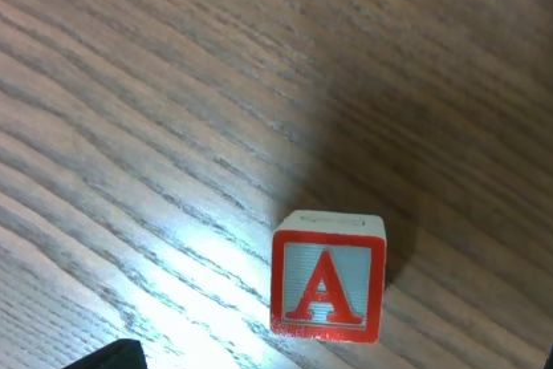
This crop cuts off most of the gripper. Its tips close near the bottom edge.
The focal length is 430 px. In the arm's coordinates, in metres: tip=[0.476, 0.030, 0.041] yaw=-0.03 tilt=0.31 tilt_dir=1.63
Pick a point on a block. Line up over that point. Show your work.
Block: at (329, 244)
Spot straight below the gripper: (338, 328)
Error right in the picture ≈ -0.003 m
Error up in the picture ≈ 0.023 m
Picture right, in the arm's axes = (cos(yaw), sin(yaw)) = (cos(-0.03), sin(-0.03)) = (1.000, -0.030)
Picture up, in the arm's axes = (-sin(yaw), cos(yaw)) = (0.030, 1.000)
Move = error right × picture right + error up × picture up = -0.003 × (1.000, -0.030) + 0.023 × (0.030, 1.000) = (-0.002, 0.023) m
New position = tip + move = (0.476, 0.030) + (-0.002, 0.023) = (0.474, 0.053) m
Distance to move = √((-0.002)² + 0.023²) = 0.023 m
Lined up to begin with (within 0.02 m)? 0.023 ≥ 0.02, so no
